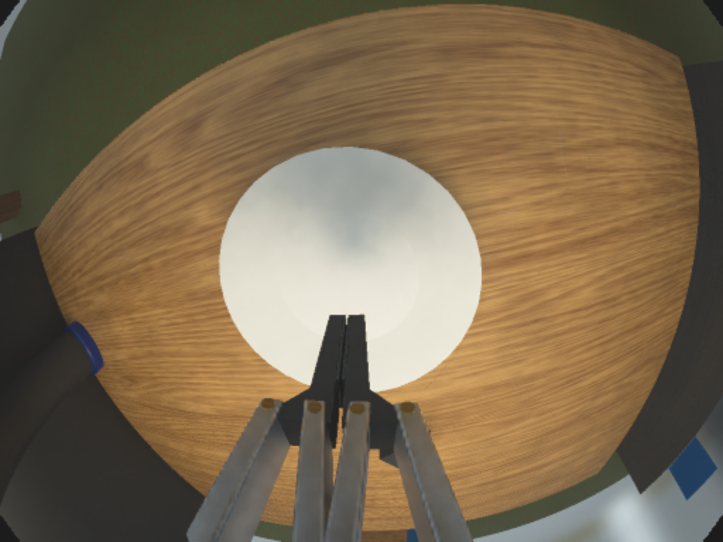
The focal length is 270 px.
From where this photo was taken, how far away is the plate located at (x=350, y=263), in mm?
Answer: The camera is 180 mm from the plate located at (x=350, y=263).
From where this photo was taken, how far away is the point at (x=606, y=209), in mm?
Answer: The camera is 153 mm from the point at (x=606, y=209).
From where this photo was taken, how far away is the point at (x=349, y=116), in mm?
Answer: The camera is 151 mm from the point at (x=349, y=116).
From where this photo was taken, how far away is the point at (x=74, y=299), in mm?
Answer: The camera is 232 mm from the point at (x=74, y=299).
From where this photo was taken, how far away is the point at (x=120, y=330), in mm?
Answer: The camera is 235 mm from the point at (x=120, y=330).
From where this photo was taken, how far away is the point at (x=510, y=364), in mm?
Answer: The camera is 208 mm from the point at (x=510, y=364).
